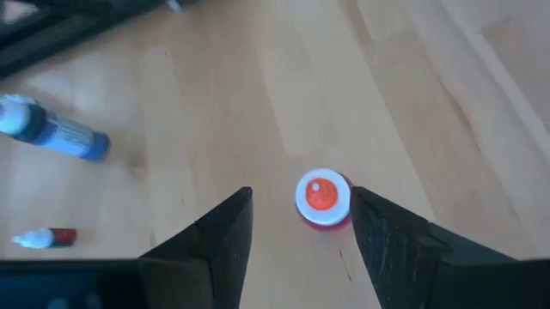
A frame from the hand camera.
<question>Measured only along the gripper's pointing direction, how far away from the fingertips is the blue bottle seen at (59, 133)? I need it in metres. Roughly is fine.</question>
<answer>0.15 metres.</answer>
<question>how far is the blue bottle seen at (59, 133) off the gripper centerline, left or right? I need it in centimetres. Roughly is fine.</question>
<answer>21 centimetres to the left.</answer>
